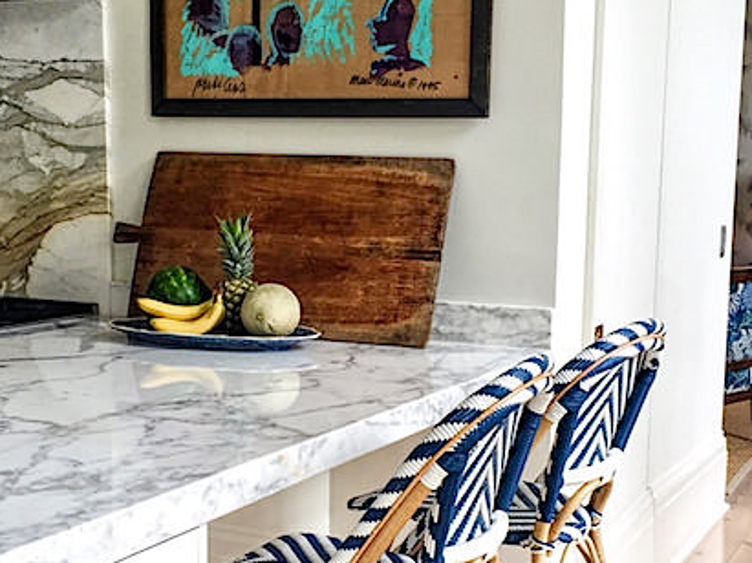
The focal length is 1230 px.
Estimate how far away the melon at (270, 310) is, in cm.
282.9
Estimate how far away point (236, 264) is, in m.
2.91
